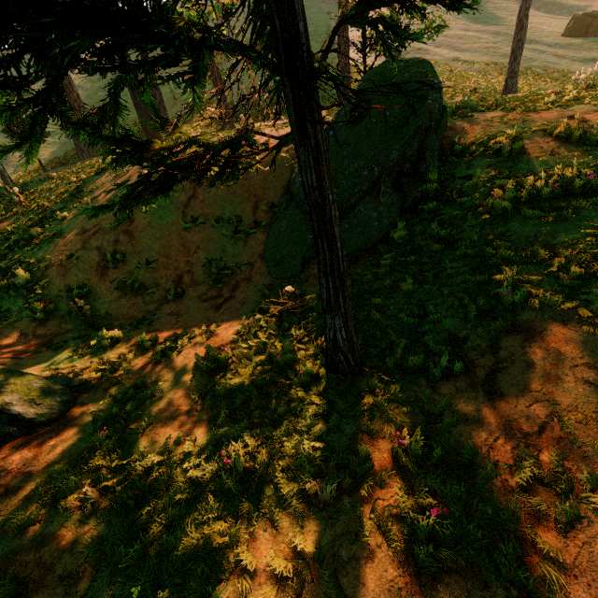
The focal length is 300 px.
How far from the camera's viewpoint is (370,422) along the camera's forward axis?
4398mm

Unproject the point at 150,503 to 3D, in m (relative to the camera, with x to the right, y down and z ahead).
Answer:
(-1.88, 2.59, 3.79)

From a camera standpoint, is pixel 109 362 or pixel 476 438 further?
pixel 109 362

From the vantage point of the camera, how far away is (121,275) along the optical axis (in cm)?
980

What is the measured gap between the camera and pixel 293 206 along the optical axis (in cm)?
910

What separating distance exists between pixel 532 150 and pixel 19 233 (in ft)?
57.7

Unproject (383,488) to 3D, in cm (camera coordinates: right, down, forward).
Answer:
(100, 224, 354)

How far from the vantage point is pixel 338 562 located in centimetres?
300

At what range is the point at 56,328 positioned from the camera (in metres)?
8.83

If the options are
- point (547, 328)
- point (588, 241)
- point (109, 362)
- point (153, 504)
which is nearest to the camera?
point (153, 504)

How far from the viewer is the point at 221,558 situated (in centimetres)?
308

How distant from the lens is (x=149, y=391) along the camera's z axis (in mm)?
5672

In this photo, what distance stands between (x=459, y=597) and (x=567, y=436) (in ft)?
7.15

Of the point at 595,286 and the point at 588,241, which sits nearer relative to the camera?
the point at 595,286

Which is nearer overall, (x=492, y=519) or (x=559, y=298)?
(x=492, y=519)

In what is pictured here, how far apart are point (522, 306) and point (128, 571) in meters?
6.44

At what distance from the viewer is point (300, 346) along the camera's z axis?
6262mm

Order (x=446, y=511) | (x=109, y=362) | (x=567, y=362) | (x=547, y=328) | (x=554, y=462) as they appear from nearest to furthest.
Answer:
(x=446, y=511) < (x=554, y=462) < (x=567, y=362) < (x=547, y=328) < (x=109, y=362)

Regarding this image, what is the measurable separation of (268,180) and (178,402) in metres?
7.49

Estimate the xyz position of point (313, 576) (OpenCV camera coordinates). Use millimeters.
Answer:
(141, 2711, 2916)

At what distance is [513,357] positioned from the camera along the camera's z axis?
14.9 feet

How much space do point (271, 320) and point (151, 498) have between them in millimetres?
4340

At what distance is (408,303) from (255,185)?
21.7 feet
